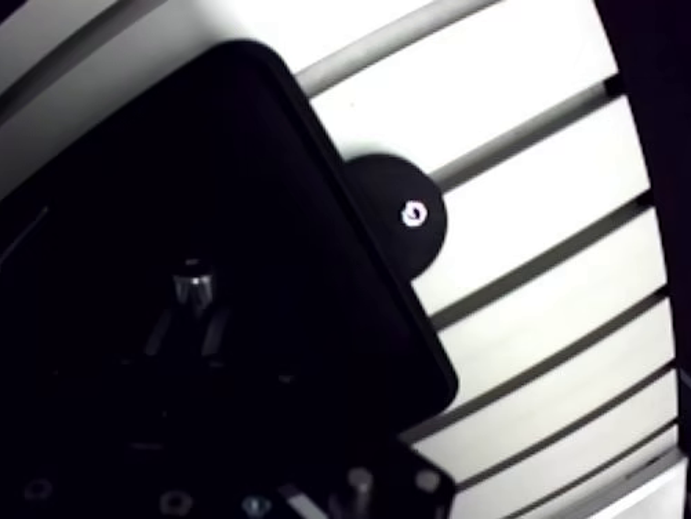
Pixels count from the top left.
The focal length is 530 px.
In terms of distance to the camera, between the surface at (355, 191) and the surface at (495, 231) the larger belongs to the surface at (495, 231).
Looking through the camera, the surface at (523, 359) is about 0.21 meters away.
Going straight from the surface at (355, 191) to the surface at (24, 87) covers 0.11 meters.
